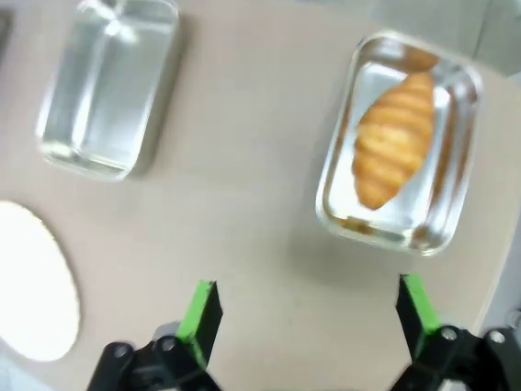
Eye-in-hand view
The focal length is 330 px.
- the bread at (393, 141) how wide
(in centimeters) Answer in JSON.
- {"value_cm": 6.8}
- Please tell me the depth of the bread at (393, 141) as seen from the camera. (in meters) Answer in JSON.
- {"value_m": 0.280}
